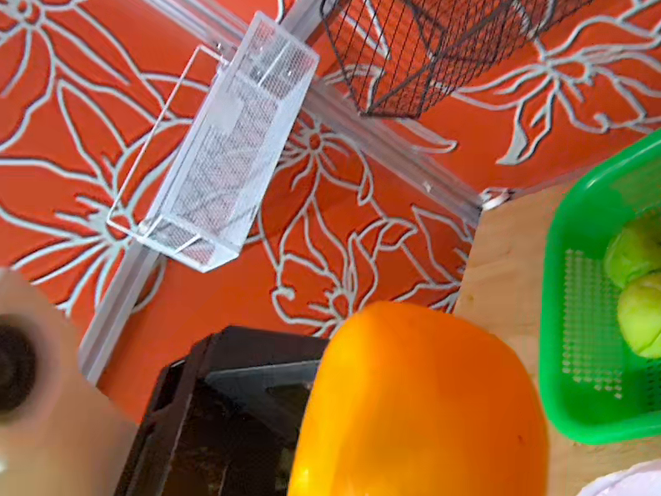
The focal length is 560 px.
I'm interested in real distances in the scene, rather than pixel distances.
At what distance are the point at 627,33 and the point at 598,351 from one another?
0.304 m

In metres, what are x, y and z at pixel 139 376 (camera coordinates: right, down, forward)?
(-0.215, 0.141, 0.691)

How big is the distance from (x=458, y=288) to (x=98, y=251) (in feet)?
1.711

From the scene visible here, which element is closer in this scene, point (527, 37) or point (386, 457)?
point (386, 457)

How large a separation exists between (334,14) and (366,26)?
1.56 inches

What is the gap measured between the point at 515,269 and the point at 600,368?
0.261 meters

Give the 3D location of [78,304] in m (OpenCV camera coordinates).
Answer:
(-0.273, 0.061, 0.677)

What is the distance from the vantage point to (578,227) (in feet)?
1.812

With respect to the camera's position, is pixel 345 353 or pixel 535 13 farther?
pixel 535 13

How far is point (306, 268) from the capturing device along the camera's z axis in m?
0.801

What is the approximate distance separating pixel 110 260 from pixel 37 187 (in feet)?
0.341

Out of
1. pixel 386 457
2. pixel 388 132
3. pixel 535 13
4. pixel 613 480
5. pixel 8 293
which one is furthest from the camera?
pixel 388 132

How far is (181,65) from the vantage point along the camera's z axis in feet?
2.532

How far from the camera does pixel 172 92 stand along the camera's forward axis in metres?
0.735

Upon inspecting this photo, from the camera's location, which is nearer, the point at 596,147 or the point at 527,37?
the point at 527,37

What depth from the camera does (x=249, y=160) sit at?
0.621 meters

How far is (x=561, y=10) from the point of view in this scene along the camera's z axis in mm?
540

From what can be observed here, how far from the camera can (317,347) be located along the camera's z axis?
0.176m

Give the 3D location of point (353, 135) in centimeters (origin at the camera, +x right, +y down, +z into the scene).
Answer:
(4.2, -15.9, 85.9)

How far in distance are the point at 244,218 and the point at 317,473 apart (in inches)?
20.04

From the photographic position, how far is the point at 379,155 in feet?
2.857

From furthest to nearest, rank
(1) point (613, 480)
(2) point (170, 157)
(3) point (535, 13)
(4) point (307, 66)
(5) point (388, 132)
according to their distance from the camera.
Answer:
(5) point (388, 132), (2) point (170, 157), (4) point (307, 66), (3) point (535, 13), (1) point (613, 480)

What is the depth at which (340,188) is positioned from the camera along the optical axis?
0.843m
